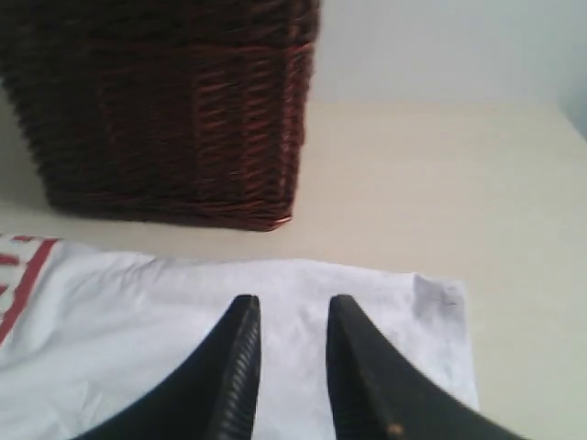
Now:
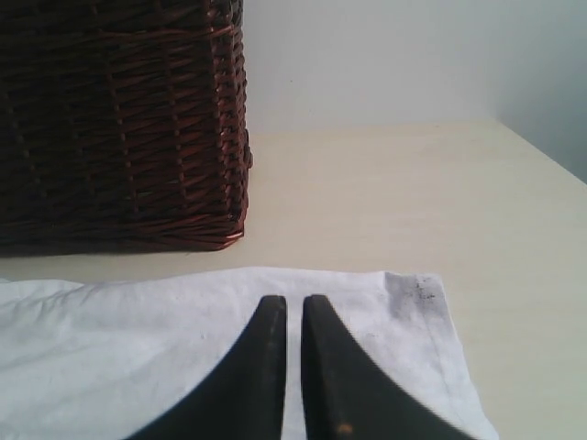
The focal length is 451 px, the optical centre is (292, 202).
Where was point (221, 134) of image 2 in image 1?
[284, 137]
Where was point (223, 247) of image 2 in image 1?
[272, 228]
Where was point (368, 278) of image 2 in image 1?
[399, 278]
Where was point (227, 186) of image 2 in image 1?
[283, 179]
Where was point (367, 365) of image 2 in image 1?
on the gripper
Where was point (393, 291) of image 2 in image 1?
[420, 294]
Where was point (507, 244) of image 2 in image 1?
[532, 258]
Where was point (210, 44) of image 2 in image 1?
[287, 60]
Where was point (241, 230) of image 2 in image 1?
[290, 215]
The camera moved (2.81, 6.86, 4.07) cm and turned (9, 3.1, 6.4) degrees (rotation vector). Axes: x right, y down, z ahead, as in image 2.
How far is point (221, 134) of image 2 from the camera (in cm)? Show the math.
Match in image 1: (284, 137)
Lens distortion: small
Corrected for the turn = (284, 137) rotated by (-9, -3.1, -6.4) degrees = (257, 211)
Shift in y = 211 - 134 = 77 px
Pixels from centre = 211 - 202 = 9 px
Depth = (focal length * move down - pixels from centre * move ahead) / shift = (451 * 6.86 - 9 * 4.07) / 77 = (3093.86 - 36.63) / 77 = 3057.23 / 77 = 39.7 cm
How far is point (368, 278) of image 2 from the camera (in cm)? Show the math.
Match in image 1: (399, 278)
Lens distortion: small
Corrected for the turn = (399, 278) rotated by (-9, -3.1, -6.4) degrees = (389, 340)
Shift in y = 340 - 278 = 62 px
Pixels from centre = 340 - 202 = 138 px
Depth = (focal length * move down - pixels from centre * move ahead) / shift = (451 * 6.86 - 138 * 4.07) / 62 = (3093.86 - 561.66) / 62 = 2532.2 / 62 = 40.8 cm
